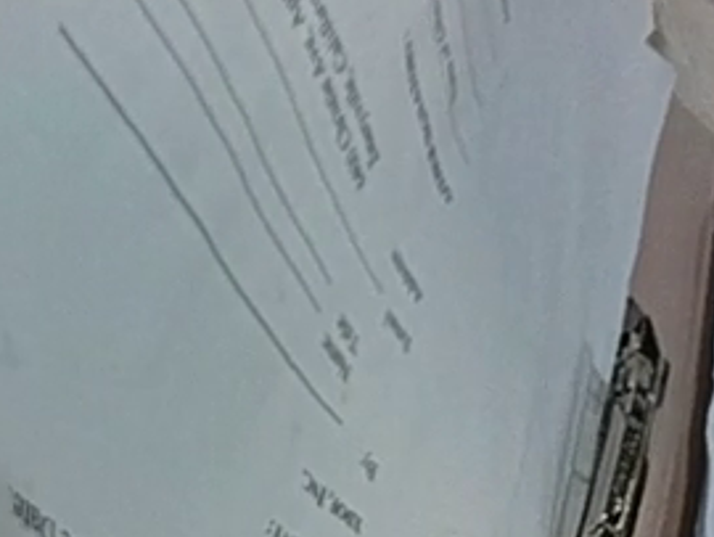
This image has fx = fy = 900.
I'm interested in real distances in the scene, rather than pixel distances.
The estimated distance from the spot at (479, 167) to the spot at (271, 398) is 8.8 centimetres.
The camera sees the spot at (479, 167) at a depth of 22.9 centimetres.
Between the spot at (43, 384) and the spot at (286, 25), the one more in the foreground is the spot at (43, 384).
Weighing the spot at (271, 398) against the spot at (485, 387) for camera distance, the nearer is the spot at (271, 398).
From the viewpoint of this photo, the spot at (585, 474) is 22.1 centimetres away.
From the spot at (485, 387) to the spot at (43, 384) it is 10.4 centimetres.
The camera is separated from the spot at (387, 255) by 20.4 centimetres.
